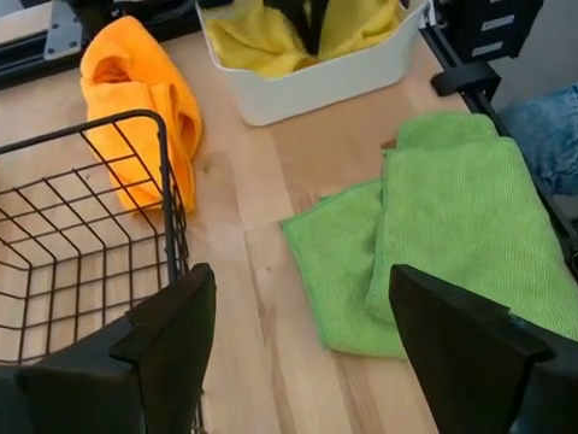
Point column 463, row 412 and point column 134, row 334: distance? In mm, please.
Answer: 63 mm
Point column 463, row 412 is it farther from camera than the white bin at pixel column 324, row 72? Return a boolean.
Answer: false
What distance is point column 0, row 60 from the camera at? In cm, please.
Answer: 51.1 cm
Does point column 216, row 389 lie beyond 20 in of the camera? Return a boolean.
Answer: false
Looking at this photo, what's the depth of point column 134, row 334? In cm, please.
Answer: 6.5 cm
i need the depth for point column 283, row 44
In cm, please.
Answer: 39.6 cm
